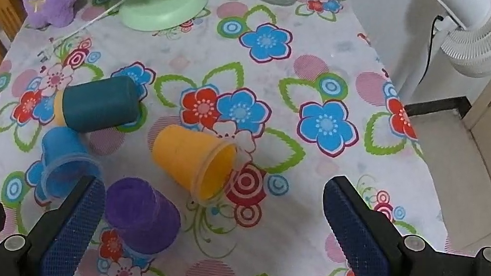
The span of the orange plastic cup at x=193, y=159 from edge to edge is 6.1cm.
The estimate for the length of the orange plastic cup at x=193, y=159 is 9.6cm.
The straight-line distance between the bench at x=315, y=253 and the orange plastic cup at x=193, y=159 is 16.5cm.
